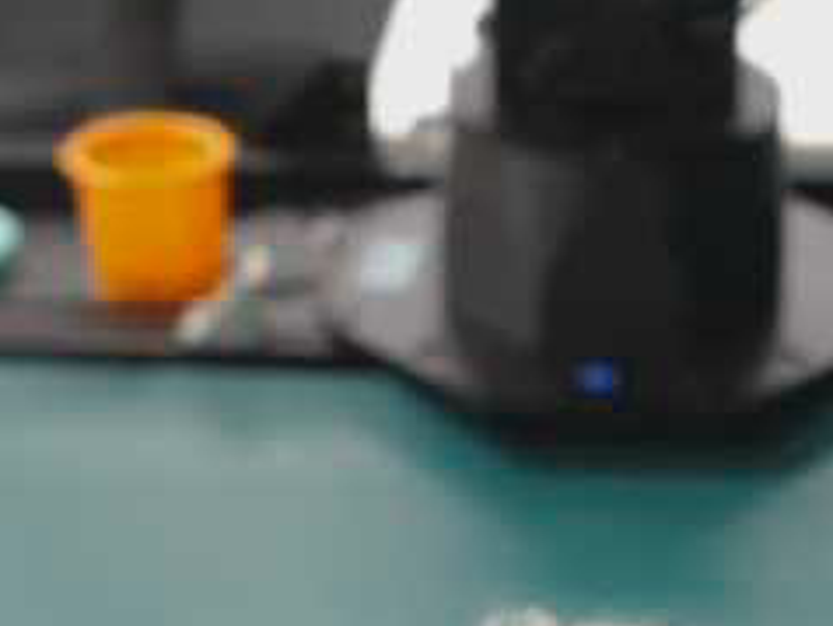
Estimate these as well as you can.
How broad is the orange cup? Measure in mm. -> The orange cup: about 56 millimetres.
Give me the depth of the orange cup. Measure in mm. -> Roughly 801 millimetres from the viewpoint.
